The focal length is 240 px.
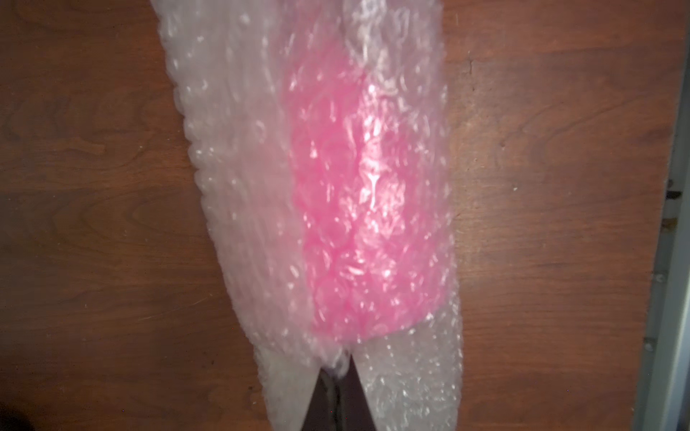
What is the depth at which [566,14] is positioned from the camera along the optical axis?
0.135m

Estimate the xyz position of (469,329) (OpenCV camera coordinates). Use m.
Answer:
(0.087, 0.069, 0.163)

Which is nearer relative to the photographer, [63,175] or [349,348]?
[349,348]

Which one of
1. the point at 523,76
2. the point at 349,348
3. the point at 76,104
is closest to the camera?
the point at 349,348

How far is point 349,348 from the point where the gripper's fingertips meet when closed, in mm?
4

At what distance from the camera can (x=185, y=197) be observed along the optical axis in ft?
0.537

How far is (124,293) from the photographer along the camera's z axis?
17.7cm

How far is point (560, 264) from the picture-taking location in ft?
0.506

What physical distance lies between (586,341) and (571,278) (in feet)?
0.142

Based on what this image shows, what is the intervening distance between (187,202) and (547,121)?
0.233 metres

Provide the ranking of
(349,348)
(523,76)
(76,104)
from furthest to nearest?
(76,104), (523,76), (349,348)

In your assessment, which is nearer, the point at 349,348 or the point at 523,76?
the point at 349,348

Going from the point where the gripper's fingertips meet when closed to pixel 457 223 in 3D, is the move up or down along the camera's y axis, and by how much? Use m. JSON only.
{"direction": "up", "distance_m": 0.049}

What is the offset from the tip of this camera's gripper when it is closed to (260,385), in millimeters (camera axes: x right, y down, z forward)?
(-60, 65, 84)

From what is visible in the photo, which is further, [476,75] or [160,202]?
[160,202]

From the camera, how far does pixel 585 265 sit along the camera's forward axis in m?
0.153

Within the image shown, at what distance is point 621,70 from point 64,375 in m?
0.433

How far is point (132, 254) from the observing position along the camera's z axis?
17.3 cm

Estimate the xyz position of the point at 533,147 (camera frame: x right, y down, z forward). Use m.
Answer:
(0.117, -0.042, 0.146)

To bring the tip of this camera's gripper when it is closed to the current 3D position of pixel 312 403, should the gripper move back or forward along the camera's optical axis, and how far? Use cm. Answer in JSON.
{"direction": "back", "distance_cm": 2.8}

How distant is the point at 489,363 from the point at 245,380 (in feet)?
0.575

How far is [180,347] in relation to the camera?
0.180 metres

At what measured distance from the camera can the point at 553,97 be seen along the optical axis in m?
0.141

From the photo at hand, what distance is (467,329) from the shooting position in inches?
6.44

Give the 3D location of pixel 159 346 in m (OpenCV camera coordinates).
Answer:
(-0.137, 0.089, 0.182)

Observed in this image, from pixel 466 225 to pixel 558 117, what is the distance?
79mm

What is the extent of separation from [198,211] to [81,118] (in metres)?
0.098
